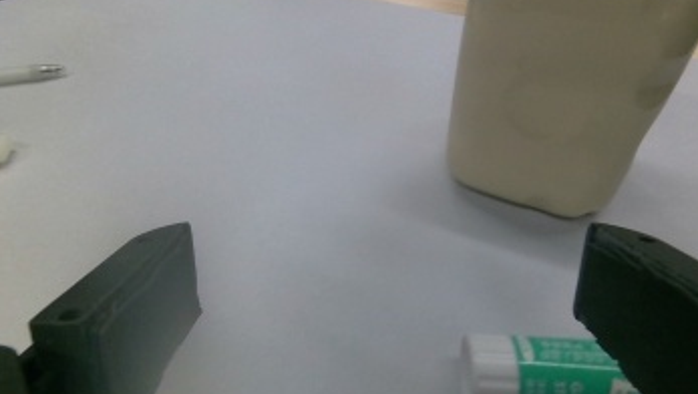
The spot at (57, 19) from the green glue stick at (550, 372), distance?
[1] 0.514 m [2] 0.207 m [3] 0.326 m [4] 0.131 m
Answer:
1
From where this photo was taken, how far away is the green glue stick at (550, 372)?
[1] 0.134 m [2] 0.069 m
Answer:
1
Which is farther out, the spot at (616, 334) or the spot at (178, 362)?
[1] the spot at (616, 334) [2] the spot at (178, 362)
Answer:
2
whats closer to the camera the spot at (465, 81) or the spot at (57, 19)
[1] the spot at (465, 81) [2] the spot at (57, 19)
Answer:
1
Is the spot at (455, 392) further back in the scene than the spot at (646, 368)?
[1] Yes [2] No
Answer:
1
Estimate the camera's range to the spot at (81, 81).
[1] 0.336 m [2] 0.501 m
Answer:
1
